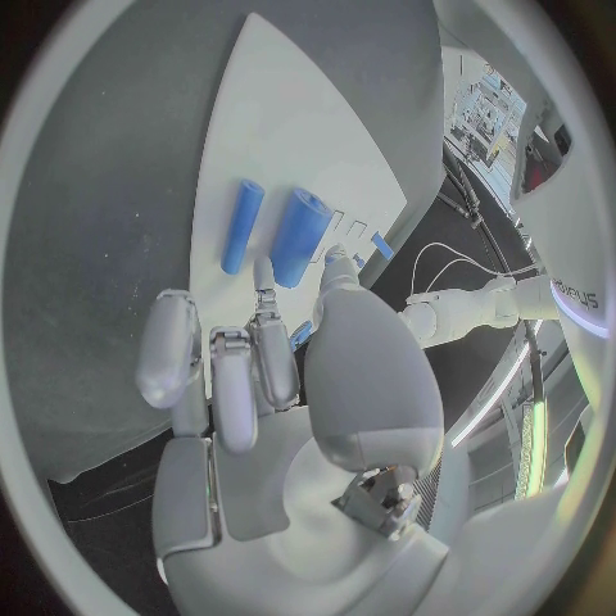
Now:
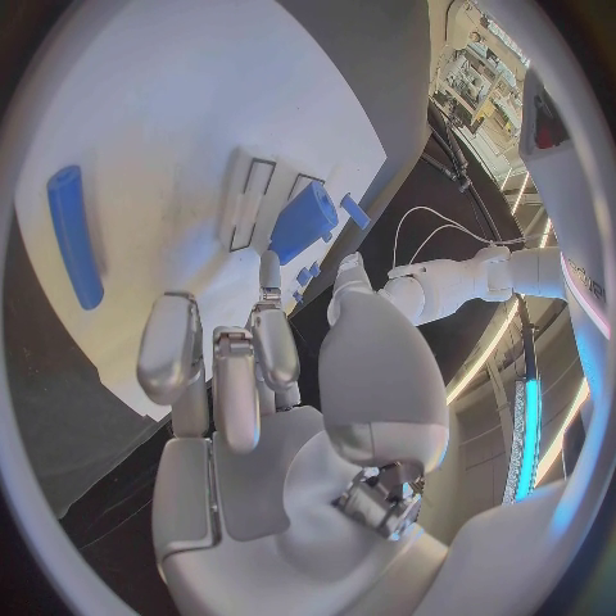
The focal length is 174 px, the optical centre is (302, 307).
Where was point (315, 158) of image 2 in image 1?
[361, 206]
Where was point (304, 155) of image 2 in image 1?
[356, 204]
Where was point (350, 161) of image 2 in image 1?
[382, 206]
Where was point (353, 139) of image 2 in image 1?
[385, 191]
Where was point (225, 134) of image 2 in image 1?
[322, 189]
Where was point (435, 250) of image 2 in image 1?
[448, 281]
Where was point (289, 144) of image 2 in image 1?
[349, 197]
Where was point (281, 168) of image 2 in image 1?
[346, 214]
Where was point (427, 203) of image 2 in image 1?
[442, 239]
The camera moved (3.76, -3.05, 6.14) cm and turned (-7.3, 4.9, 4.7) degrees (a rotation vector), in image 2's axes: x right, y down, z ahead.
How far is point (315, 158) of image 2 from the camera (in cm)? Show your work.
Same point in image 1: (361, 206)
Lens distortion: too large to triangulate
Depth by eye ~ 12.9 cm
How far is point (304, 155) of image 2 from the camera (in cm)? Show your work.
Same point in image 1: (356, 204)
Lens distortion: too large to triangulate
Depth by eye ~ 11.8 cm
